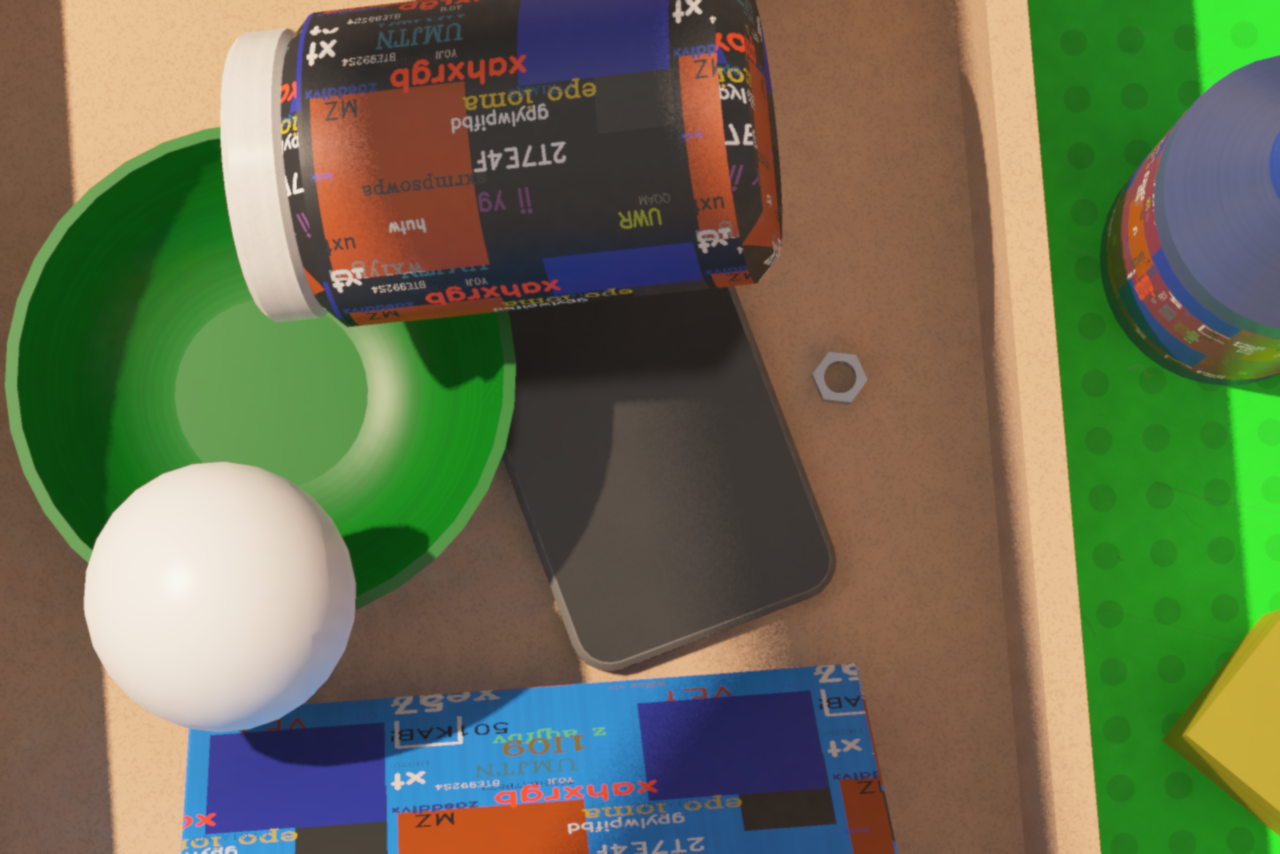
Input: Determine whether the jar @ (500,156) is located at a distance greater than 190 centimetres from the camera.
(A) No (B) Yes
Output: (A) No
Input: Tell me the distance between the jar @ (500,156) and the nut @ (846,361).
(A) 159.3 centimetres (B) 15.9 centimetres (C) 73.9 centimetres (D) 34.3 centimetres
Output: (B) 15.9 centimetres
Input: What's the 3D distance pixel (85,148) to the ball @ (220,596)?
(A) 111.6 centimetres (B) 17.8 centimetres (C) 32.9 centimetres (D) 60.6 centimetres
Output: (B) 17.8 centimetres
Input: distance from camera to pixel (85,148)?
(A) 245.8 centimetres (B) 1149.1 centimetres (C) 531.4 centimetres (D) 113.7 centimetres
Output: (D) 113.7 centimetres
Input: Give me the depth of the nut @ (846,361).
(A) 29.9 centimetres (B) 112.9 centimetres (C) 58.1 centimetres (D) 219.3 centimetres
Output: (B) 112.9 centimetres
